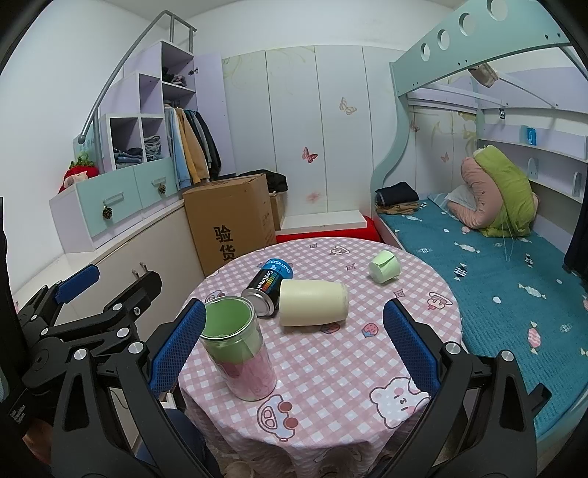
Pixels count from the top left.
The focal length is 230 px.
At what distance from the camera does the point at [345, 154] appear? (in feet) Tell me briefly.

Looks like 5.6 ft.

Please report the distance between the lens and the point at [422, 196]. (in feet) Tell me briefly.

The camera is 5.8 ft from the point at [422, 196].

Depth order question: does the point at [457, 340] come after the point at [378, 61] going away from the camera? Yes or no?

no

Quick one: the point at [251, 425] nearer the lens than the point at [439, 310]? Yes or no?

yes

